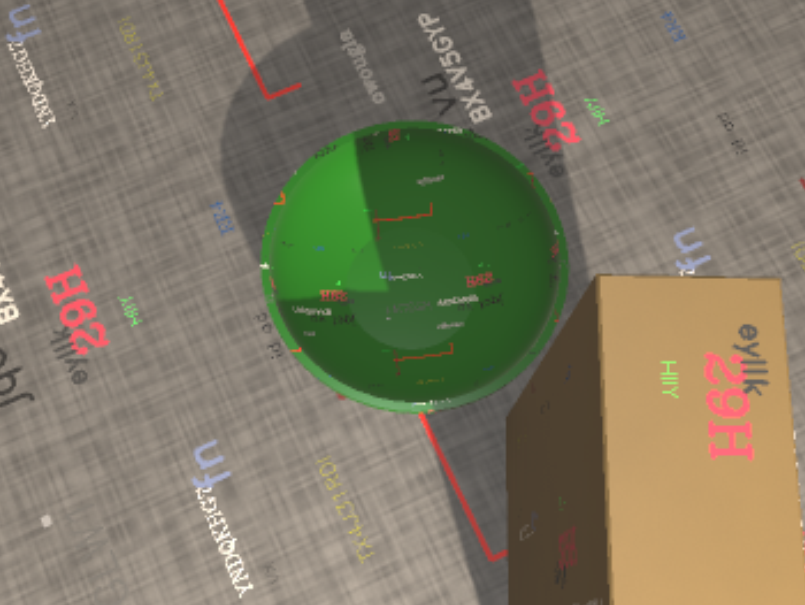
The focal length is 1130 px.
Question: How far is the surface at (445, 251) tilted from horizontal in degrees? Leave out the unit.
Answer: 2

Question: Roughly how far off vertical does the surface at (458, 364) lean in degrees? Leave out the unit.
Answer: 58

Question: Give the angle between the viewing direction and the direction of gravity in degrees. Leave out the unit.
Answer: 18

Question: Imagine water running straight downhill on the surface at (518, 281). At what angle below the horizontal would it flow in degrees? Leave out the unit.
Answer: 36

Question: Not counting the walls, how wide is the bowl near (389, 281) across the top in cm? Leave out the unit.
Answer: 12

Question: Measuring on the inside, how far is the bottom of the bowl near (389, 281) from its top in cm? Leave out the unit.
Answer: 3

